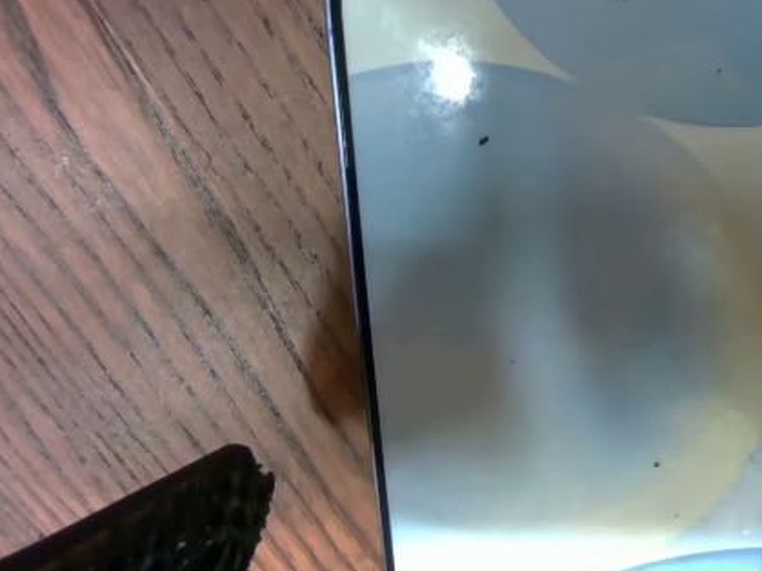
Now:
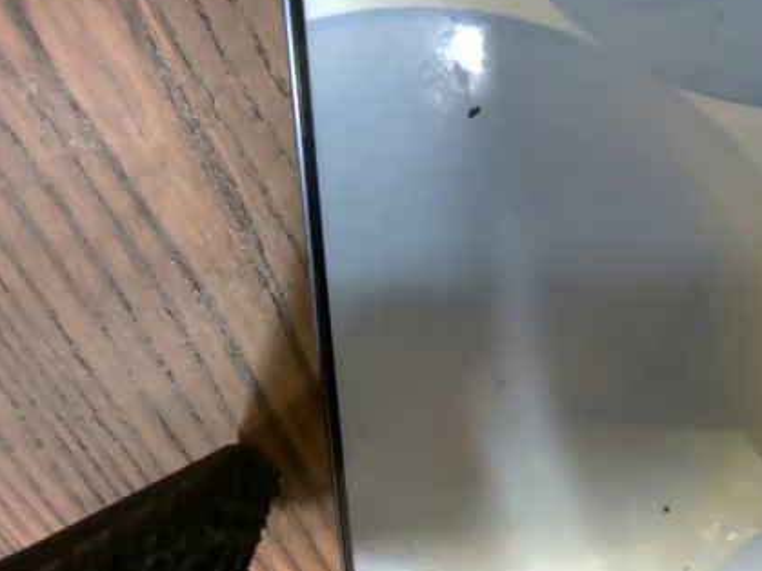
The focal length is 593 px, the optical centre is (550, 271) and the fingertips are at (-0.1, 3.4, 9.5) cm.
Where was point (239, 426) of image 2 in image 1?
[251, 430]
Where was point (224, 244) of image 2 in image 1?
[228, 275]
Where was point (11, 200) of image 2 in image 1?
[51, 254]
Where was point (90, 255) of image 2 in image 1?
[117, 294]
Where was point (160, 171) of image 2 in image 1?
[171, 220]
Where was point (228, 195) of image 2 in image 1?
[228, 234]
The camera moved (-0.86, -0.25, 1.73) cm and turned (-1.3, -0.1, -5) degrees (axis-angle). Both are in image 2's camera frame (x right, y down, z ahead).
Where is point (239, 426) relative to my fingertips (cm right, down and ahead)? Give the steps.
Same point in image 1: (251, 430)
Lens distortion: small
Corrected for the turn = (251, 430) rotated by (1.3, 0.1, 5) degrees = (242, 389)
Disparity in y = 389 - 426 = -37 px
Pixels from centre = 389 - 271 = 118 px
Depth = (focal length * move down - pixels from centre * move ahead) / disparity = (593 * (-0.25) - 118 * 1.73) / (-37) = (-148.25 - 204.14) / (-37) = -352.39 / (-37) = 9.5 cm
Right of the camera = (x - centre x) * depth / focal length = (239 - 550) * 9.5 / 593 = -5.0 cm
Down from the camera = (y - centre y) * depth / focal length = (426 - 271) * 9.5 / 593 = 2.5 cm
From the fingertips = (right, down, depth) - fingertips = (-5.0, 2.5, 9.5) - (-0.1, 3.4, 9.5) = (-4.9, -0.9, 0.0) cm
If I closed now, would that point be between the fingertips? maybe
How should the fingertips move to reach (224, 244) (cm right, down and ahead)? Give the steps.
Same point in image 1: (228, 275)
Lens distortion: small
Corrected for the turn = (228, 275) rotated by (1.3, 0.1, 5) degrees = (231, 234)
Disparity in y = 234 - 244 = -10 px
Pixels from centre = 234 - 271 = -37 px
Depth = (focal length * move down - pixels from centre * move ahead) / disparity = (593 * (-0.25) - (-37) * 1.73) / (-10) = (-148.25 - (-64.01)) / (-10) = -84.24 / (-10) = 8.4 cm
Right of the camera = (x - centre x) * depth / focal length = (224 - 550) * 8.4 / 593 = -4.6 cm
Down from the camera = (y - centre y) * depth / focal length = (244 - 271) * 8.4 / 593 = -0.4 cm
From the fingertips = (right, down, depth) - fingertips = (-4.6, -0.4, 8.4) - (-0.1, 3.4, 9.5) = (-4.5, -3.8, -1.1) cm
If I closed now, would that point be between the fingertips? no
